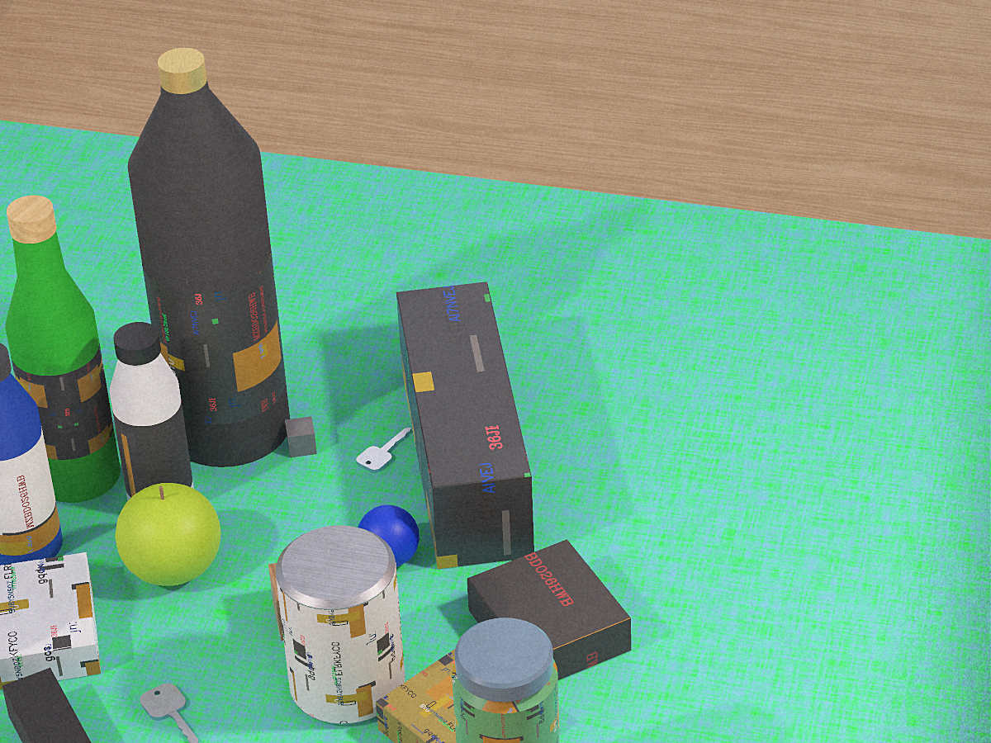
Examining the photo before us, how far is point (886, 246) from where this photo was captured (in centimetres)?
203.3

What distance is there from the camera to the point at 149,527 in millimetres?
1731

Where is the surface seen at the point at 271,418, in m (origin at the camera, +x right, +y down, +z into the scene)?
(-0.157, 0.033, 1.856)

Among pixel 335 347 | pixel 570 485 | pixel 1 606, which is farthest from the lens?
pixel 335 347

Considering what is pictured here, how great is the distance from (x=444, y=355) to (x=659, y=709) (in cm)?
31.0

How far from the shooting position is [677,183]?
3.207m

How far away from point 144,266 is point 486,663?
0.431 metres

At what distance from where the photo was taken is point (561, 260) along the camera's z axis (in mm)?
2034

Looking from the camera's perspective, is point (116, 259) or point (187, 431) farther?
point (116, 259)

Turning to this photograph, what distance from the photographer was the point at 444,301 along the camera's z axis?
1878mm

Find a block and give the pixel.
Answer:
(301,437)

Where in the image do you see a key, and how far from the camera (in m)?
(380, 455), 1.861 m

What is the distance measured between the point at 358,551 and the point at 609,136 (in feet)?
5.649

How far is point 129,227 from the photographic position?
2.087 metres

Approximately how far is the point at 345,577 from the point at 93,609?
219 mm

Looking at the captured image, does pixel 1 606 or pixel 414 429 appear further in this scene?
pixel 414 429

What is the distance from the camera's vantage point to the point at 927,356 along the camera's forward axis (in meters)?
1.929

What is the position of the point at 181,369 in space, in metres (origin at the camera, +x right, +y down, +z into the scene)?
(-0.215, -0.001, 1.813)

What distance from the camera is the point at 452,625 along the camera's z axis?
1.734 metres
